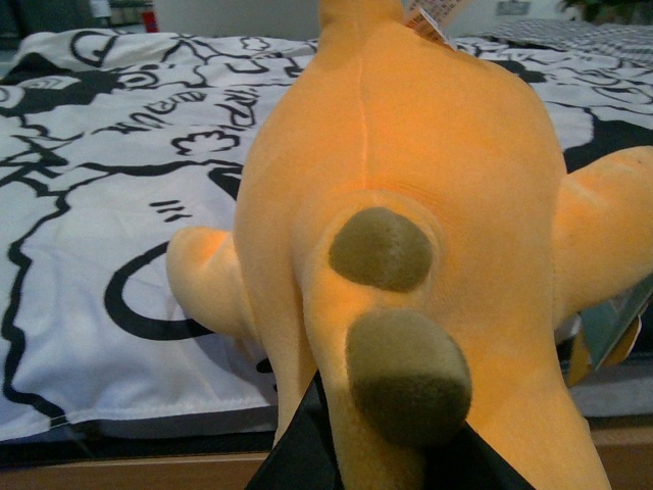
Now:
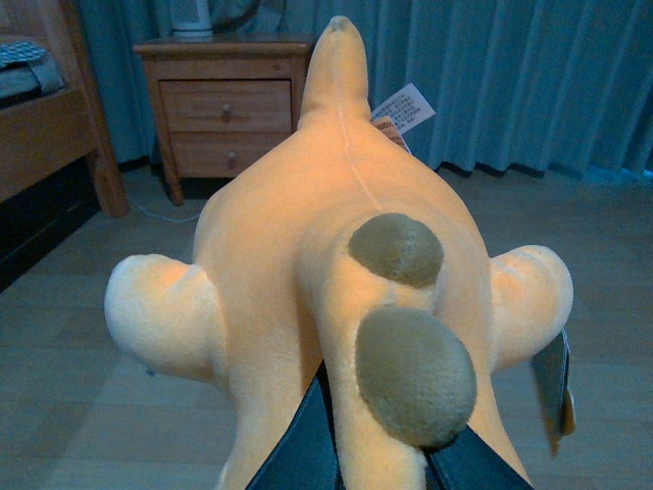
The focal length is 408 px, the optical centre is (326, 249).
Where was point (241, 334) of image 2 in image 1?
moved
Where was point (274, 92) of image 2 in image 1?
hidden
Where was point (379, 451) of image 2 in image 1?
moved
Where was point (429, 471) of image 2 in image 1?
on the gripper
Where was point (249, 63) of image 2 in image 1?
hidden
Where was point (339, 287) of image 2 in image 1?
moved
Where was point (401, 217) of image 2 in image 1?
moved
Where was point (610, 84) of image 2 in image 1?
hidden
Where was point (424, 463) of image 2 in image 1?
on the gripper
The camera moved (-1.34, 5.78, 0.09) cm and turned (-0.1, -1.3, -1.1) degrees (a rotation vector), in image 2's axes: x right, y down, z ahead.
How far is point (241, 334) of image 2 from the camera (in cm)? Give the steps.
Match in image 1: it moved, so can't triangulate
Depth ≈ 12.4 cm
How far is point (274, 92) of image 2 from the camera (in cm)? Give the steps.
Match in image 1: hidden, so can't triangulate
Depth ≈ 117.8 cm
